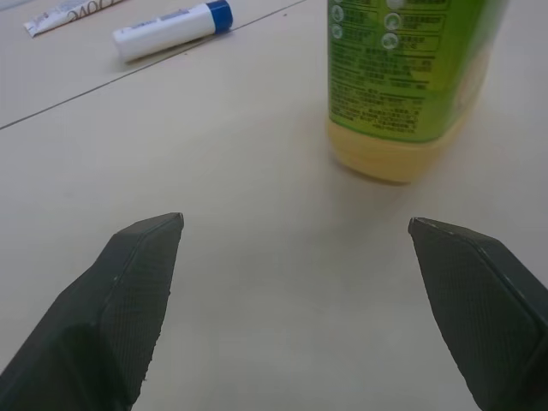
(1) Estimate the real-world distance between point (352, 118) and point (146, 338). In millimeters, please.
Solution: 117 millimeters.
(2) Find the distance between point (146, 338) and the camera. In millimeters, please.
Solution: 73 millimeters.
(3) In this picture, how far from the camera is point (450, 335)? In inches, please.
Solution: 3.1 inches.
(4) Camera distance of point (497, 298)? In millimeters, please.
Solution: 65 millimeters.
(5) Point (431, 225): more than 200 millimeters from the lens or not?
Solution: No.
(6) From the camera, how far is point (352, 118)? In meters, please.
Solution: 0.146 meters.
